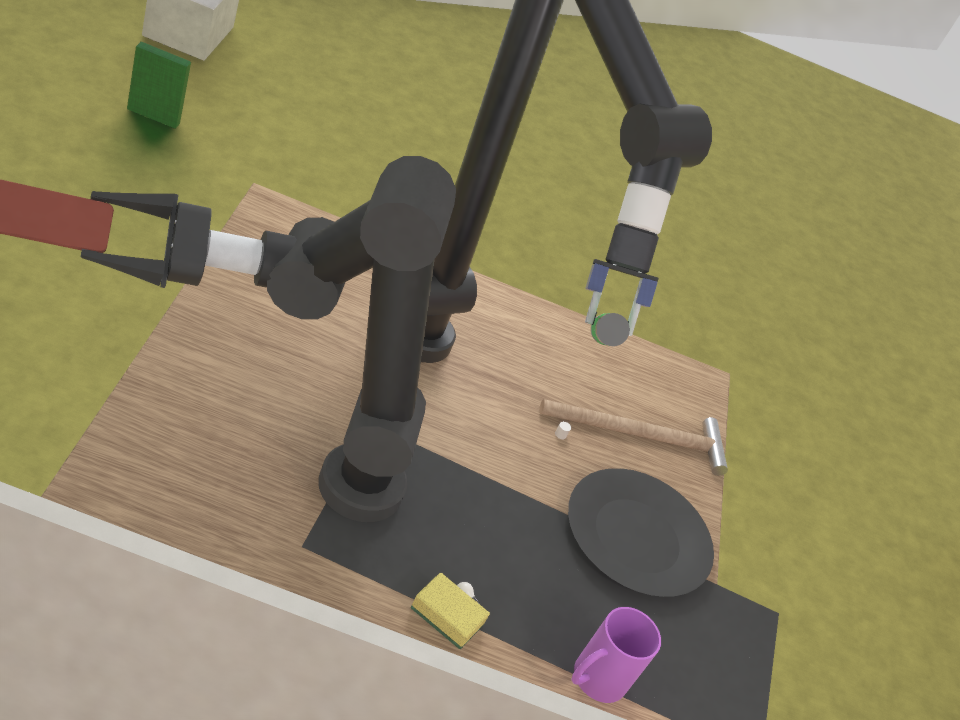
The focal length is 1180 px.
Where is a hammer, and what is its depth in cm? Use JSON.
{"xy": [647, 430], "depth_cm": 197.4}
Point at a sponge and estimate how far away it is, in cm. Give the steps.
Pixel: (450, 610)
Edges: (423, 588), (476, 632)
Apparent span = √((476 - 423)² + (632 - 588)²) = 69 px
Actual span ≈ 9.2 cm
Distance = focal length · actual span / apparent span = 1180 · 9.2 / 69 = 157.3 cm
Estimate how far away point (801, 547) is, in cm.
333.5
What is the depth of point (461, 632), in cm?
155.7
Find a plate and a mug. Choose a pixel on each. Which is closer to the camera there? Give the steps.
Plate: at (641, 532), depth ≈ 182.8 cm
Mug: at (610, 664), depth ≈ 153.7 cm
Compare the depths: 153.7 < 182.8
Answer: mug
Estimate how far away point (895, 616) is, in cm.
326.1
